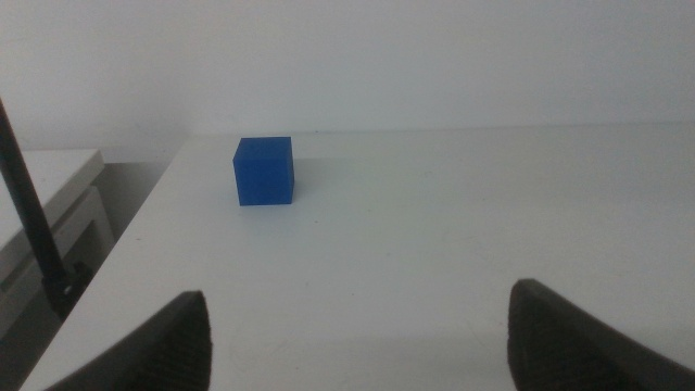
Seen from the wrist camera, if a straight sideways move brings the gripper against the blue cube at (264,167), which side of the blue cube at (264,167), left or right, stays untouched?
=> left
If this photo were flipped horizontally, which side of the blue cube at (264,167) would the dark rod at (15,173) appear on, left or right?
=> right
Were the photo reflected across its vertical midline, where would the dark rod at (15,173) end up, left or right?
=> right
